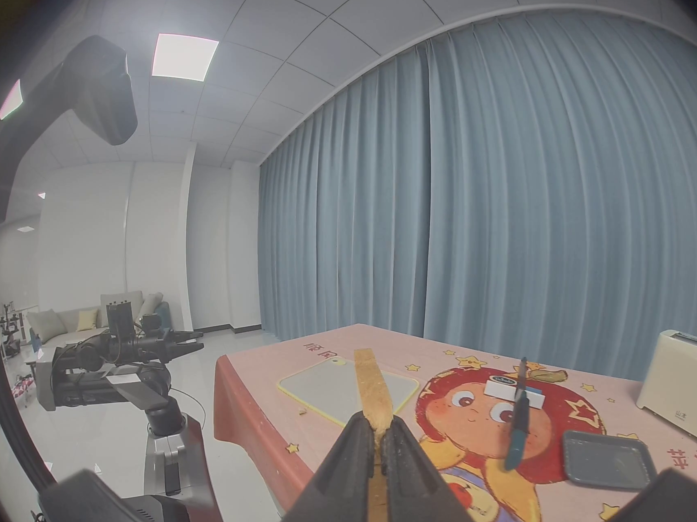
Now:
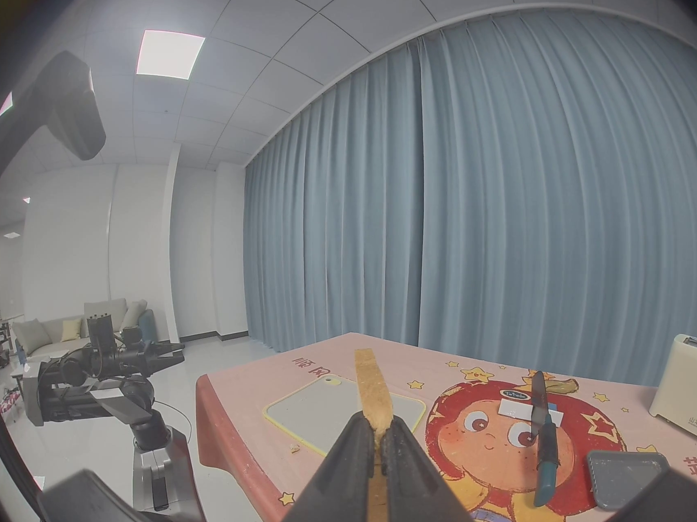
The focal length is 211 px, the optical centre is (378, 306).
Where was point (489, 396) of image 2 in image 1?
[479, 379]
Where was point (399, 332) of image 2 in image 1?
[406, 327]
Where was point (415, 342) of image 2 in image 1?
[420, 335]
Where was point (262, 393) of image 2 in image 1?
[276, 370]
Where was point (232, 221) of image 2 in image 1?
[247, 218]
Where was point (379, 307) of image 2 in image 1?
[387, 302]
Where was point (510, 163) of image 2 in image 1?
[514, 164]
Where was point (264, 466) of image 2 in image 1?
[275, 424]
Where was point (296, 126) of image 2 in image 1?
[309, 127]
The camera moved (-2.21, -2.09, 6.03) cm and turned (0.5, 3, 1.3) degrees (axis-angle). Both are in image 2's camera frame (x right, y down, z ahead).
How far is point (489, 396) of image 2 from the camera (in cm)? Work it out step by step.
Match in image 1: (479, 379)
Lens distortion: too large to triangulate
Estimated depth ~ 39.2 cm
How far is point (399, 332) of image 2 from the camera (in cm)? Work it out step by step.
Match in image 1: (406, 327)
Lens distortion: small
Without the rotation = (406, 327) rotated by (-0.5, -3, -1.3) degrees = (395, 328)
Disparity in x = 395 - 399 = -4 px, too small to triangulate
Estimated depth ~ 132.8 cm
